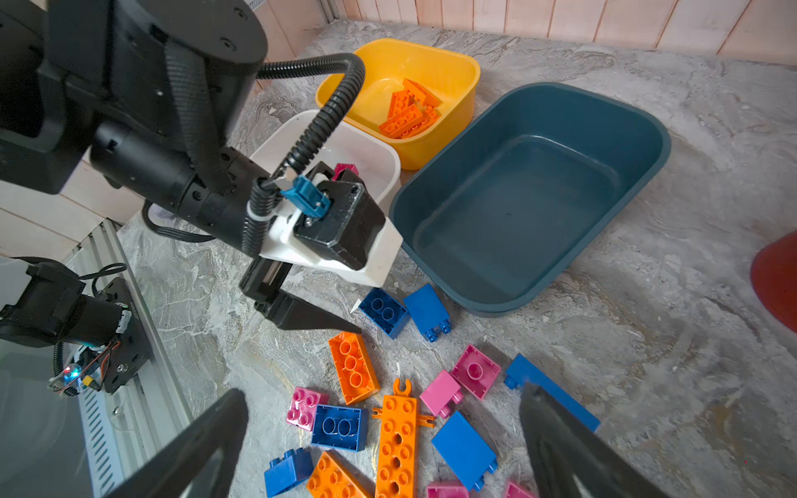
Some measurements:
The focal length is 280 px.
Should a stitched panorama frame go on the right or left edge to reveal more space on the side of the gripper opposite the pink brick at (474, 372)?
left
To bring the blue brick at (458, 441) within the gripper's grasp, should the gripper travel toward the camera image's left side?
no
